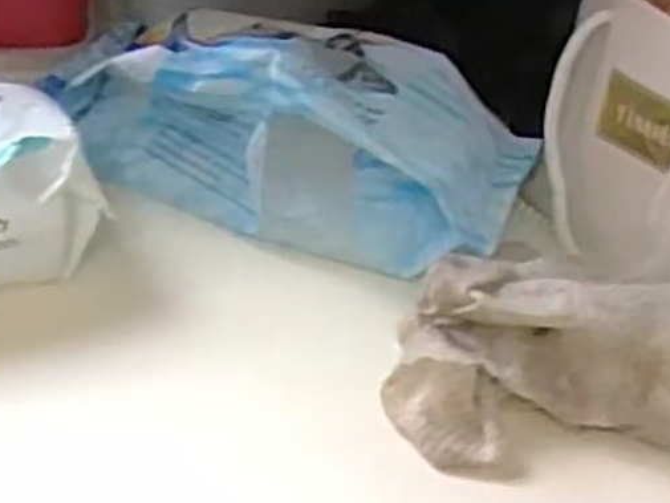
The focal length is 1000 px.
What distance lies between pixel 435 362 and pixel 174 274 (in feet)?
0.410

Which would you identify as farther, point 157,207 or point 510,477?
point 157,207

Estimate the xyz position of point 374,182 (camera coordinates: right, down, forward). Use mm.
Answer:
(18, -31, 453)

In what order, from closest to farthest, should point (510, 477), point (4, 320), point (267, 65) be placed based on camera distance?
point (510, 477), point (4, 320), point (267, 65)

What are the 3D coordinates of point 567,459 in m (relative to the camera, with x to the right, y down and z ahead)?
(0.083, 0.075, 0.361)

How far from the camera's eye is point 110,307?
403mm

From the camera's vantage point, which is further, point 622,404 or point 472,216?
point 472,216

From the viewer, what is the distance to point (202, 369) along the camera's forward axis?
0.382 m

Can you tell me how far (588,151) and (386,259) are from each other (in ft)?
0.367

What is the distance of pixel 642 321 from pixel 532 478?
0.224 feet

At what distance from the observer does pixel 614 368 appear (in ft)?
1.227

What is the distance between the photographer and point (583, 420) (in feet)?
1.219

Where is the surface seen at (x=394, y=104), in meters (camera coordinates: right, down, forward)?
(0.027, -0.067, 0.455)

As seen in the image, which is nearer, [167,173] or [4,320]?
[4,320]

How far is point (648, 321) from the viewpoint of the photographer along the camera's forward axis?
0.360m

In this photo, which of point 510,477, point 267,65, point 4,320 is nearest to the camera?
point 510,477

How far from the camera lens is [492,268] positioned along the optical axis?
1.300ft

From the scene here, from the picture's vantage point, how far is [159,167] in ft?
1.577

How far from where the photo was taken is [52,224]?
1.298 feet

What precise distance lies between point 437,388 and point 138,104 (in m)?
0.223

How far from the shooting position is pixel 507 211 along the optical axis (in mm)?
449

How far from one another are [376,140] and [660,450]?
16.9 centimetres

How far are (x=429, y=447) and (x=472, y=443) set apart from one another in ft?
0.052
